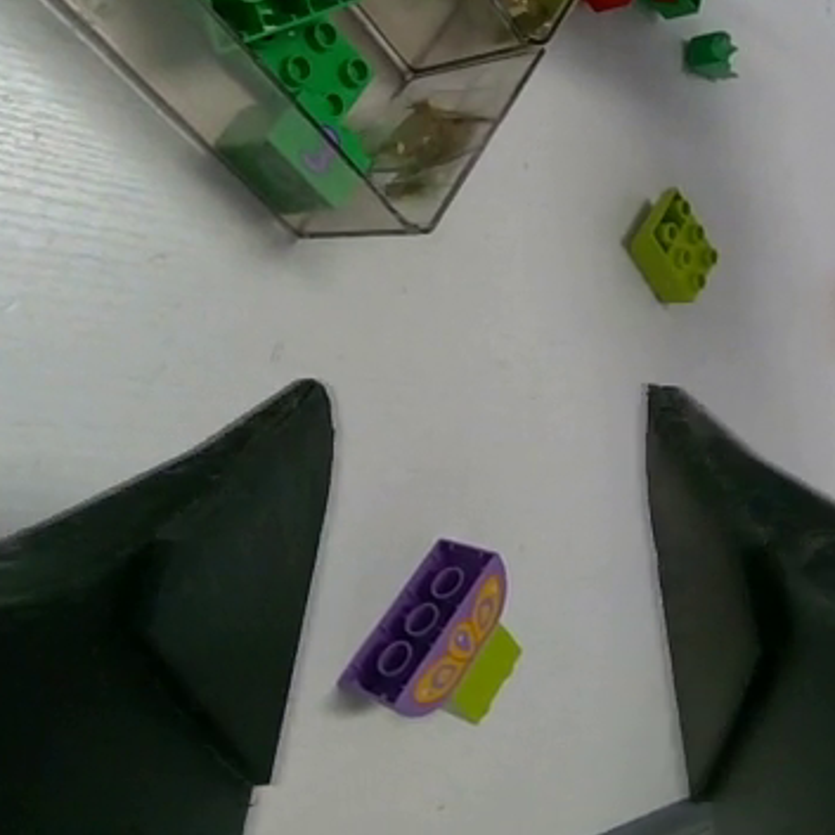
### So that the arms' paths don't cross, which object should the right-hand arm in the image handle, the green lego at x=670, y=249 or the purple brick at x=429, y=635?
the green lego

### To carry something from the purple brick at x=429, y=635 over to the green lego at x=670, y=249, which direction in the camera image does the arm travel, left or right?
right

